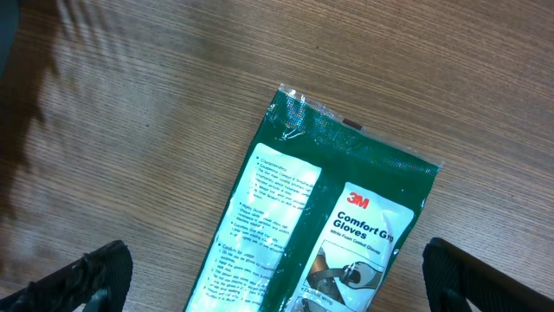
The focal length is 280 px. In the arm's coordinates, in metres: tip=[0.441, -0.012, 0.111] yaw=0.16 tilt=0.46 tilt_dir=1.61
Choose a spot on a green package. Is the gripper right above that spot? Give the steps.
Green package: pixel (331, 190)
Going straight down, the gripper lands at: (267, 202)
Offset right in the image ≈ 0.048 m
Offset up in the image ≈ 0.009 m
Image right, in the arm's axes = (cos(yaw), sin(yaw)) = (cos(0.16), sin(0.16)) = (0.987, 0.159)
Image up, in the arm's axes = (-sin(yaw), cos(yaw)) = (-0.159, 0.987)
Move = offset right * image right + offset up * image up = 0.048 * (0.987, 0.159) + 0.009 * (-0.159, 0.987) = (0.046, 0.017) m
New position = tip + move = (0.441, -0.012) + (0.046, 0.017) = (0.487, 0.005) m
Distance to move = sqrt(0.046^2 + 0.017^2) = 0.049 m
Lined up (within 0.02 m)? 0.049 >= 0.02, so no
